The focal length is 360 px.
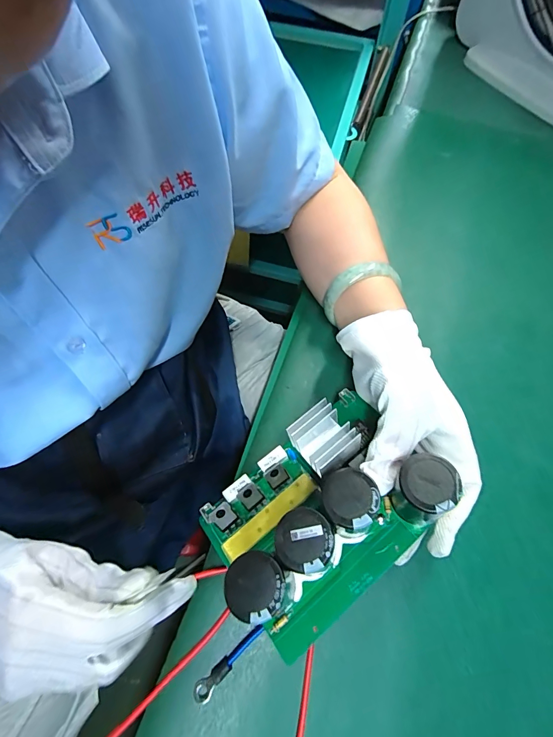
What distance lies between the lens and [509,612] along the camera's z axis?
0.266 meters

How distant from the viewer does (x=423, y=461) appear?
217 millimetres

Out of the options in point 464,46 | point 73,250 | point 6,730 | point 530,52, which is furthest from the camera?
point 464,46

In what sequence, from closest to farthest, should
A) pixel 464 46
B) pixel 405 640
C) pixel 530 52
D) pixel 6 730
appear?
pixel 405 640, pixel 6 730, pixel 530 52, pixel 464 46

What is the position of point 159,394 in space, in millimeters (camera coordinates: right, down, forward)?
(-125, 28, 385)

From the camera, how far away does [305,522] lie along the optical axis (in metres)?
0.212

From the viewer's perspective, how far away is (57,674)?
19.1cm

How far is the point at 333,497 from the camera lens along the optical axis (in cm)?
21.5

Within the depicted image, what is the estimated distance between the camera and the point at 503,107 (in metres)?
0.502

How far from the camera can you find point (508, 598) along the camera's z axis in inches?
10.63

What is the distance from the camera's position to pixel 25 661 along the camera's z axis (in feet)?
0.604

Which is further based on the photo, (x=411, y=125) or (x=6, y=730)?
(x=411, y=125)

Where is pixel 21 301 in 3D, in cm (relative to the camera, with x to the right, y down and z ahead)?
(-16.0, -4.2, 22.8)

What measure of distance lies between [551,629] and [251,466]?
0.249 m

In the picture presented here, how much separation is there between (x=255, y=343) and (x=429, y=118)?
0.379 metres

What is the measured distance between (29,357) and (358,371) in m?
0.241

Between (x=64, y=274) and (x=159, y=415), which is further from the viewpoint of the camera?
(x=159, y=415)

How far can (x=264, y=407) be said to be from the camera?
319mm

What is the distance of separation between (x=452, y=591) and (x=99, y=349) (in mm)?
319

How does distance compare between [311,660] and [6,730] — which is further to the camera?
[6,730]

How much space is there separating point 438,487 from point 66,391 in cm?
26.4

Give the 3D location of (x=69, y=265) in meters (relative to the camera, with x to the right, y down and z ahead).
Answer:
(-0.134, -0.067, 0.235)

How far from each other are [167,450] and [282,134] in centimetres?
32.6
